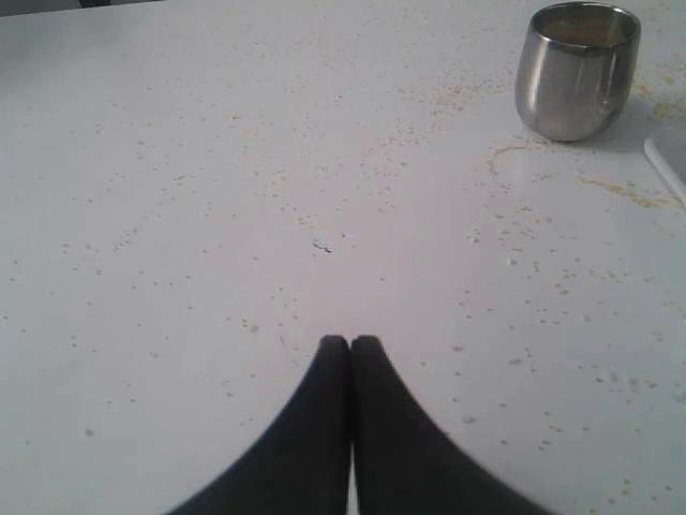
Operator: How much should the claw move across and up or down to aim at the small steel cup?
Options: left by 144 mm, up by 55 mm | right by 144 mm, down by 55 mm | left by 144 mm, down by 55 mm | right by 144 mm, up by 55 mm
Robot: right by 144 mm, up by 55 mm
Operator: What's the forward offset of the small steel cup from the fingertips along the tool axis?
Options: 426 mm | 246 mm
Robot: 246 mm
